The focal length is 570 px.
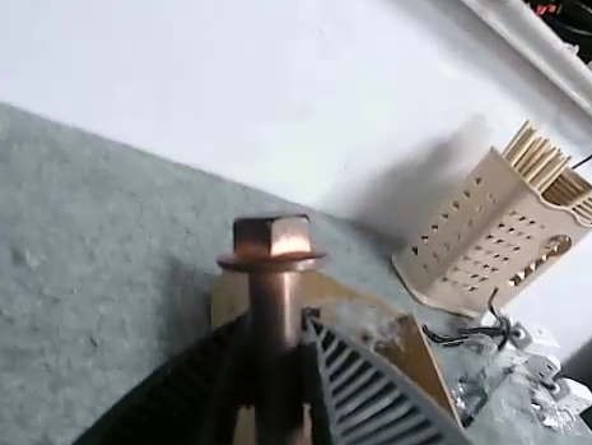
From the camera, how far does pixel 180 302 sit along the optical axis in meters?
0.354

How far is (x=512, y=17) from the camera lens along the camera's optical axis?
530 mm

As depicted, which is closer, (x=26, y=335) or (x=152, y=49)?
(x=26, y=335)

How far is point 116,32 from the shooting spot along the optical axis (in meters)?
0.410

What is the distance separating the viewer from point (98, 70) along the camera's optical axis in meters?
0.422

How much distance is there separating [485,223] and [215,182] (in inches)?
10.35

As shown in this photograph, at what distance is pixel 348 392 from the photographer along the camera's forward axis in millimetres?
102

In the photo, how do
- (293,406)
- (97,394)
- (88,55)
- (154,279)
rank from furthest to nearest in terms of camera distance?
1. (88,55)
2. (154,279)
3. (97,394)
4. (293,406)

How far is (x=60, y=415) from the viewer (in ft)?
0.809

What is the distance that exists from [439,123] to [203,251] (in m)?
0.312

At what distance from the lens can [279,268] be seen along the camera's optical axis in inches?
4.70

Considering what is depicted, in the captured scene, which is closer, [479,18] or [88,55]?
[88,55]

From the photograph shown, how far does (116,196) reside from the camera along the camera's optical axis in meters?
0.399

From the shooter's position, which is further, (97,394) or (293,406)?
(97,394)

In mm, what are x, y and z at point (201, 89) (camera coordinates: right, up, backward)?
(-76, 106, -465)

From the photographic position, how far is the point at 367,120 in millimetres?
559

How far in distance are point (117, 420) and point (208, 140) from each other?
1.378 ft

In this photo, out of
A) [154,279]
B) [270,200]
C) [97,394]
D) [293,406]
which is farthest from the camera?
[270,200]

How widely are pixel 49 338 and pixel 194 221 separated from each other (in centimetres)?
18.2

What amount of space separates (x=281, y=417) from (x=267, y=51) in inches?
15.57

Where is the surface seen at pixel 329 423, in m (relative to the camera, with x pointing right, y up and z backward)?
(0.005, -0.033, -0.094)

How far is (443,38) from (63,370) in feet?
1.414

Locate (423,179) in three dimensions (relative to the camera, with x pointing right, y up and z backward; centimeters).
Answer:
(14.3, 4.9, -64.9)
